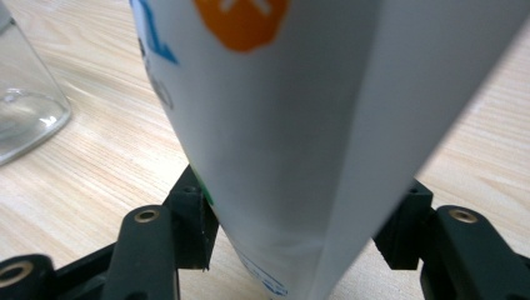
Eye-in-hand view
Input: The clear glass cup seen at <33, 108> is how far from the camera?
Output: Along the camera's viewing axis, the clear glass cup seen at <33, 108> is 186 millimetres out.
